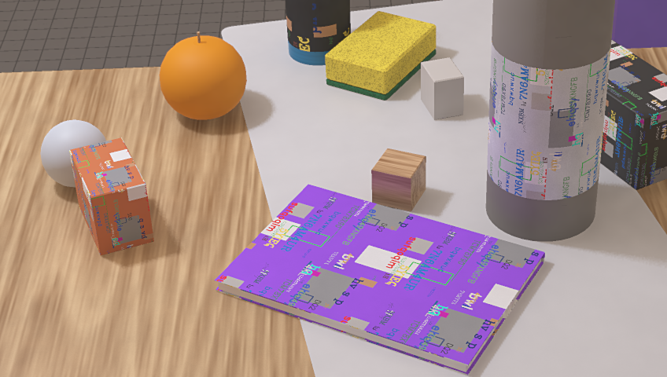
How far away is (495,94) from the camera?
100.4 centimetres

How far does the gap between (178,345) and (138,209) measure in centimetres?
13.3

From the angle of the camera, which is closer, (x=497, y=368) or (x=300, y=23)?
(x=497, y=368)

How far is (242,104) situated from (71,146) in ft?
0.638

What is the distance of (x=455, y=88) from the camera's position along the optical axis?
118.5 cm

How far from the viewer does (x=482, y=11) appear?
136.9cm

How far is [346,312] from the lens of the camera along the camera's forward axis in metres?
0.969

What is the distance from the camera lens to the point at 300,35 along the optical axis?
1275 mm

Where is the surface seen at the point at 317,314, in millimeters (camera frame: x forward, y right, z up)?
(968, -12, -92)

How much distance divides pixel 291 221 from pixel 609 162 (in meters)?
0.275

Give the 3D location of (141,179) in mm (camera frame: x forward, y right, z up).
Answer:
(1038, -150, 7)

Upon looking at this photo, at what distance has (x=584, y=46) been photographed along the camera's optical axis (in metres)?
0.951

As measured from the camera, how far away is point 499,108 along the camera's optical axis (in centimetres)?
100.4

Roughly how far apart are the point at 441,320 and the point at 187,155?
1.045 feet

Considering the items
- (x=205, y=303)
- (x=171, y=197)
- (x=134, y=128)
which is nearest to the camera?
(x=205, y=303)

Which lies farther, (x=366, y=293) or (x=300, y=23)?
(x=300, y=23)

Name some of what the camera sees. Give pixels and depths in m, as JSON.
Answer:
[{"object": "book", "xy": [384, 276], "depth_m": 1.001}, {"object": "box", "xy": [112, 195], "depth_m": 1.027}]

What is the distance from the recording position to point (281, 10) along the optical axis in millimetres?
3307
